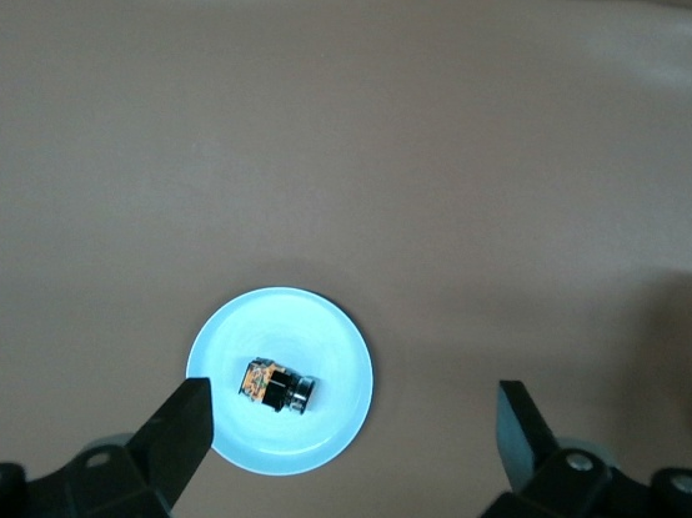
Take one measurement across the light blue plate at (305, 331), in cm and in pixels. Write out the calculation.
Actual size ≈ 18.8 cm
Opposite edges: (251, 291), (315, 468)
Size in the image = √((315 - 251)² + (468 - 291)²) = 188 px
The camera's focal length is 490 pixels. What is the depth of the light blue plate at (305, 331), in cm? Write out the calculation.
Distance from the camera = focal length · actual size / size in the image = 490 · 18.8 / 188 = 49.0 cm
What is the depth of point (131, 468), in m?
0.102
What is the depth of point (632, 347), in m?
0.498
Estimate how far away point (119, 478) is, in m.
0.098
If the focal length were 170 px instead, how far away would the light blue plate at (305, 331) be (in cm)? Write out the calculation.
Distance from the camera = focal length · actual size / size in the image = 170 · 18.8 / 188 = 17.0 cm
